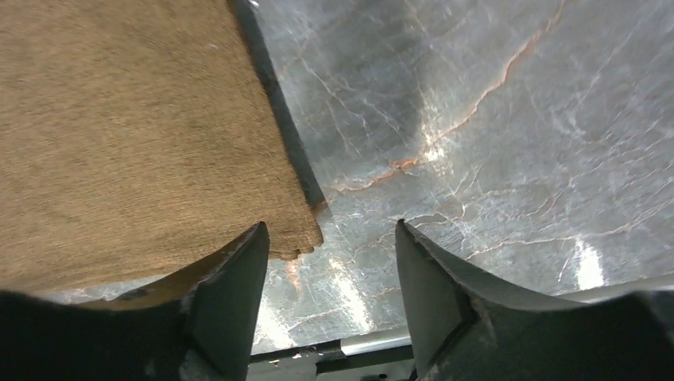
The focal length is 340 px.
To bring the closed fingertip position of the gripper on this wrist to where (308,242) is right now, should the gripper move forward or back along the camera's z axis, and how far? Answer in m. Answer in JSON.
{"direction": "forward", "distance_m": 0.035}

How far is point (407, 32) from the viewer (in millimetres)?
140

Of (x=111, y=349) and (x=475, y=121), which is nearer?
(x=111, y=349)

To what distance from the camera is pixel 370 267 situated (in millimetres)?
205

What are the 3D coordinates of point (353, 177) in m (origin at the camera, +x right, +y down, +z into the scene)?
(0.009, -0.007, 0.175)

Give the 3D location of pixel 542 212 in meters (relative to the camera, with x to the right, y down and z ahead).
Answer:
(0.108, 0.011, 0.178)

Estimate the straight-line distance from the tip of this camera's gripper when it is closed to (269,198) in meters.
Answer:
0.049

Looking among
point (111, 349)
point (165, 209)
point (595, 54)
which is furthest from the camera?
point (165, 209)

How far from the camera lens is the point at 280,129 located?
0.165m

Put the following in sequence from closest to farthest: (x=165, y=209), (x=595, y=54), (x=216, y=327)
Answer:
(x=216, y=327), (x=595, y=54), (x=165, y=209)

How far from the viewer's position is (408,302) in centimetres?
12.3

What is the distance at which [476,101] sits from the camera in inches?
5.97

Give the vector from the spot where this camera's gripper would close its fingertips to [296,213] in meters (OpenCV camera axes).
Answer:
(-0.019, -0.005, 0.034)

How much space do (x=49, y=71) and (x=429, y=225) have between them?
197mm

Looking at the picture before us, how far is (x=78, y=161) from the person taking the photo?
178mm

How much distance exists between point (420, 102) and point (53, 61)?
0.164 metres

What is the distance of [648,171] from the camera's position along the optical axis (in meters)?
0.163

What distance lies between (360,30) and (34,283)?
26.7cm

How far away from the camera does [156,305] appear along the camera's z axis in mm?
62

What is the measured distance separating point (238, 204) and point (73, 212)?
10.1 centimetres

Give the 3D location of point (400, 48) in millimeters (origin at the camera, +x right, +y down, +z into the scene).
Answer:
(27, -60, 143)

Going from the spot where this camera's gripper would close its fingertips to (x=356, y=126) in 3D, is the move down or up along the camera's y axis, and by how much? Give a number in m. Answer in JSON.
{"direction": "up", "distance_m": 0.047}

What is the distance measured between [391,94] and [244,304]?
0.345ft

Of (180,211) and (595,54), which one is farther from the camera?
(180,211)

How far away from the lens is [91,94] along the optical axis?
6.20 inches

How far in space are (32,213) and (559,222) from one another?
296 mm

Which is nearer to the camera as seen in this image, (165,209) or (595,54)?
(595,54)
